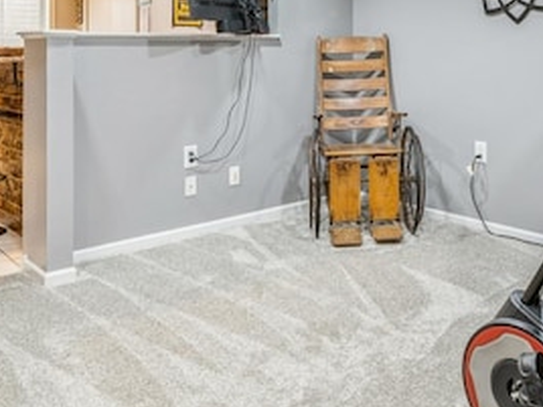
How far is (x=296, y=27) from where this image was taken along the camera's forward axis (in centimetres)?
456

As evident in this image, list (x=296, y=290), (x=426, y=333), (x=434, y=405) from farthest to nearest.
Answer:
(x=296, y=290) > (x=426, y=333) > (x=434, y=405)

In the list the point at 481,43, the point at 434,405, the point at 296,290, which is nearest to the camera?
the point at 434,405

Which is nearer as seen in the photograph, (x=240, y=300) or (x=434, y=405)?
(x=434, y=405)

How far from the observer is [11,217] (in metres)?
4.59

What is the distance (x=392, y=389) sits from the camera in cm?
239

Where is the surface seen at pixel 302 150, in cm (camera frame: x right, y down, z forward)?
(24, -39, 478)

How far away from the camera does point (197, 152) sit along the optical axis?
13.9 ft

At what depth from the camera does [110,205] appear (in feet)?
12.9

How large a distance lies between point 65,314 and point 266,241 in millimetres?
1322

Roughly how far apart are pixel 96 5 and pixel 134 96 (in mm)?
3557

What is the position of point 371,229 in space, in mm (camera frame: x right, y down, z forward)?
(625, 156, 4081)

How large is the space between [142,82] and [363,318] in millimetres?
1923

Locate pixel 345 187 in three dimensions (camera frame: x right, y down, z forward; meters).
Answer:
(0.46, -0.10, 4.02)

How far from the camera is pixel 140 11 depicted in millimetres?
6660

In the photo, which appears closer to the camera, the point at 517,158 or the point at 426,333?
the point at 426,333

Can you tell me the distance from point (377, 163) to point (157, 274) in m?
1.43

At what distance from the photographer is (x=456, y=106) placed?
13.9 ft

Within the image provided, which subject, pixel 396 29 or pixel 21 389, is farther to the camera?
pixel 396 29

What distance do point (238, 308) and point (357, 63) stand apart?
6.95 ft

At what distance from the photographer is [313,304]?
317 cm

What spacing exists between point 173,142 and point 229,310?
135cm

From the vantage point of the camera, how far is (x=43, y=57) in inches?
133
